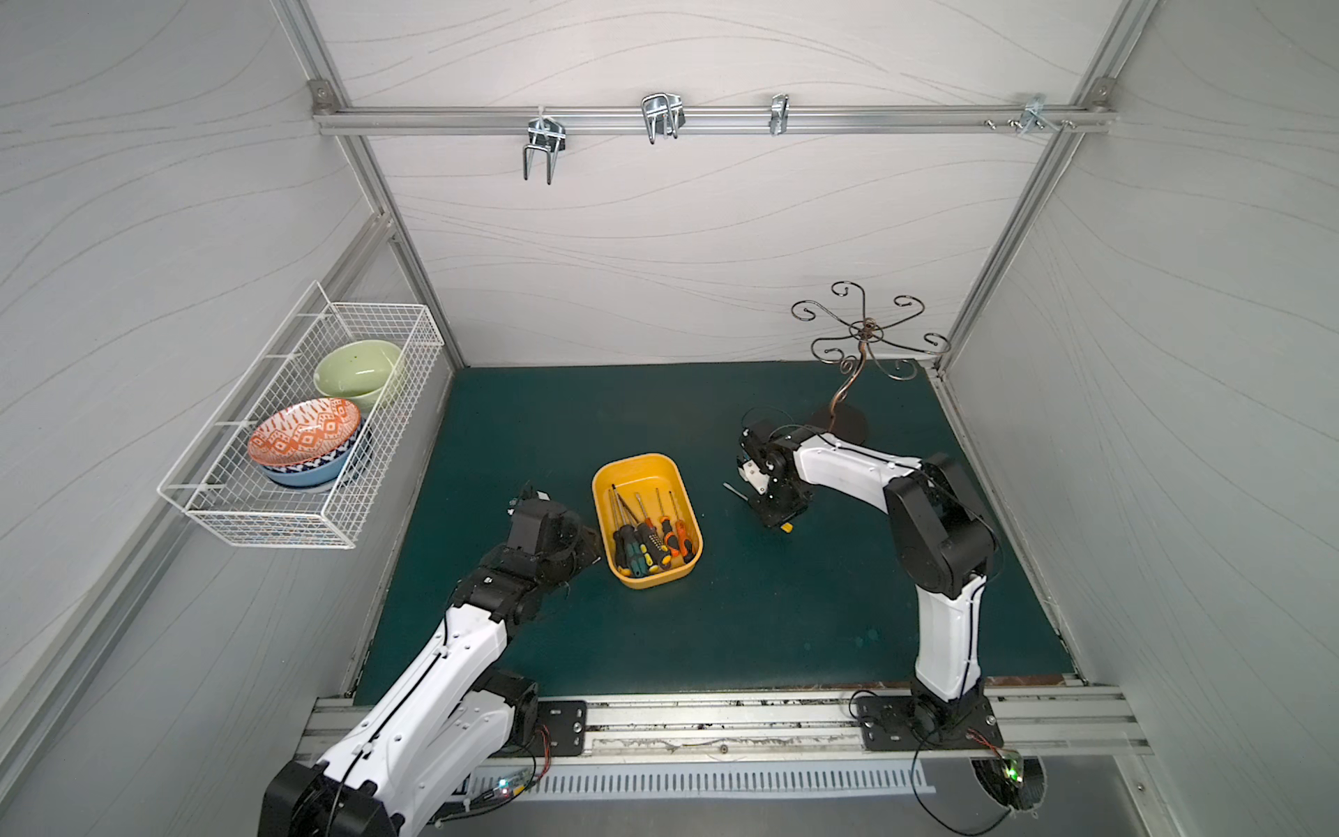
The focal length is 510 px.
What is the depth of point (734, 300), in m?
1.14
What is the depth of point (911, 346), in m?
0.81
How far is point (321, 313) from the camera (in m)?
0.75
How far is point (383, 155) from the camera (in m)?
0.88
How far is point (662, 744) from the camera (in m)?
0.74
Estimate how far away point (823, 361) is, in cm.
78.1
